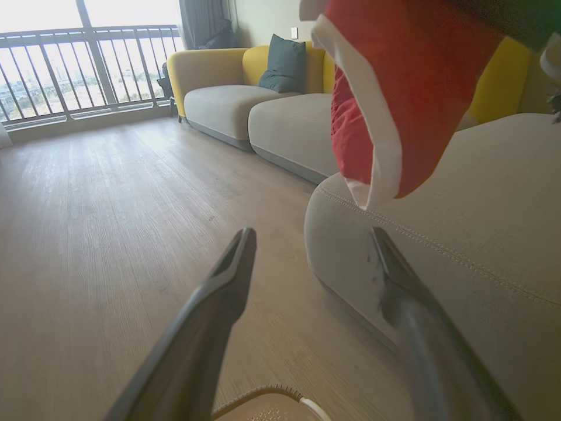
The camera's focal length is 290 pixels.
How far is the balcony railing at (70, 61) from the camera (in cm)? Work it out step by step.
Actual size: about 79.1 cm
Edge pixels: (68, 29), (75, 115)
Apparent size = sqrt((75 - 68)^2 + (115 - 29)^2) = 86 px
Distance from the camera = focal length * actual size / apparent size = 290 * 79.1 / 86 = 266.7 cm
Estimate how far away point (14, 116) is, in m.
2.462
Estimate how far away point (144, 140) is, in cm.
227.7
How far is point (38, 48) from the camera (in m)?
2.447
